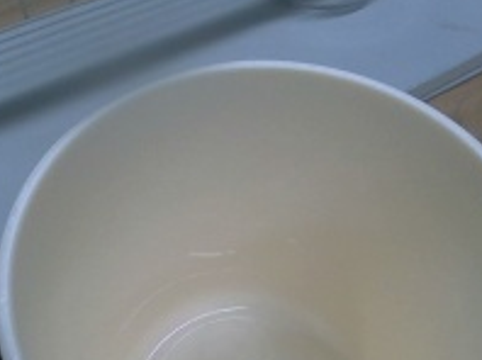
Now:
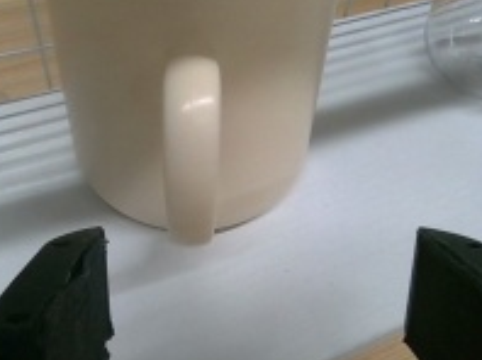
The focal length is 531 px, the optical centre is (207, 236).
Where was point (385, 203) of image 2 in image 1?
hidden
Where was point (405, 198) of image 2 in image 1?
hidden
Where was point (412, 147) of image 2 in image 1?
[249, 52]
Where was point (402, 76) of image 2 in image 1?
[242, 1]
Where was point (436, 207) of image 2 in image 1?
hidden
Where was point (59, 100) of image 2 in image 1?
out of view
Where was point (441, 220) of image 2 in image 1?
hidden
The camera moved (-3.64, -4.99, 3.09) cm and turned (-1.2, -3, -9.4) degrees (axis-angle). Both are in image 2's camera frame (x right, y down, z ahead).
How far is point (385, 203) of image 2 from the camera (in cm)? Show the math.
Same point in image 1: hidden, so can't triangulate
Depth ~ 19.5 cm
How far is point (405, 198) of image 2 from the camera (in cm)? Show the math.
Same point in image 1: hidden, so can't triangulate
Depth ~ 19.7 cm
